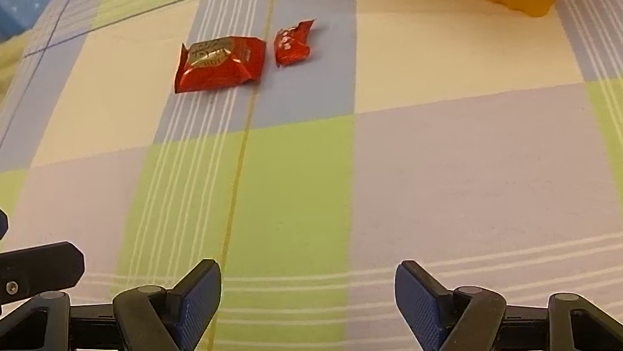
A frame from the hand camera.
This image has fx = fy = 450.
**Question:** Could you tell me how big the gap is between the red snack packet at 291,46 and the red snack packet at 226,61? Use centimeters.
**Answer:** 1.0 centimetres

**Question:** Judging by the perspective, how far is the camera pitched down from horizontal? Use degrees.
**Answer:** 56 degrees

